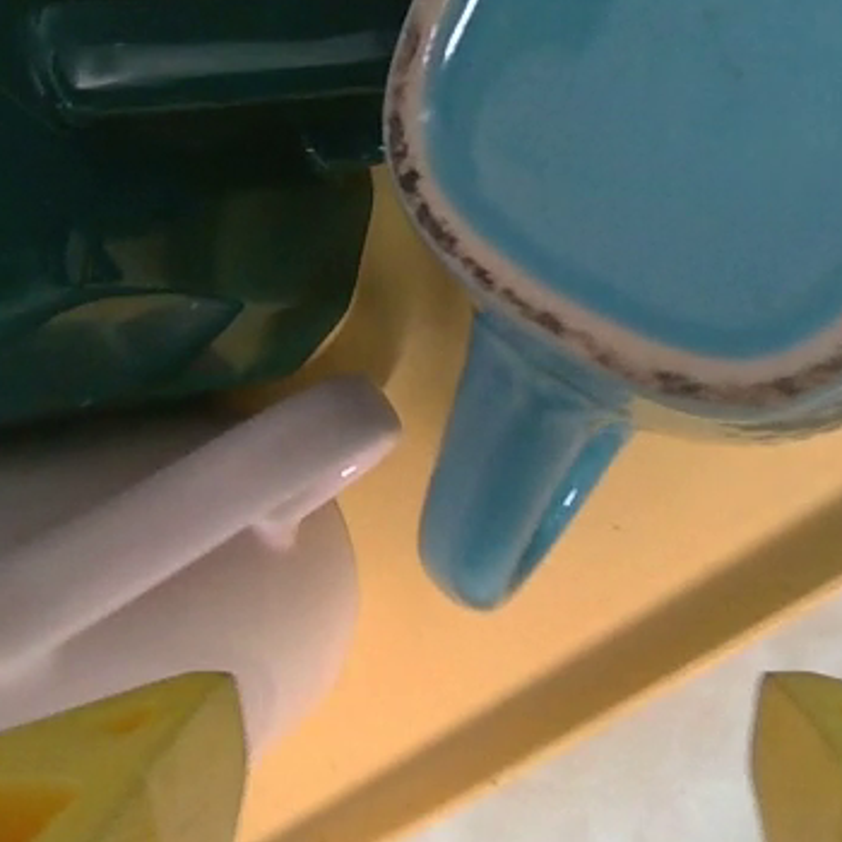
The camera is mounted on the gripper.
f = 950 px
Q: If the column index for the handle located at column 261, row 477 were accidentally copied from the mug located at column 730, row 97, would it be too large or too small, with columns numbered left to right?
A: too large
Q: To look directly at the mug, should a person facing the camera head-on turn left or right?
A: left
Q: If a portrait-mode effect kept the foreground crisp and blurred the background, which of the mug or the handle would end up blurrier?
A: the handle
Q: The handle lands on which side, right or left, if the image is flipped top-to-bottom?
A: left
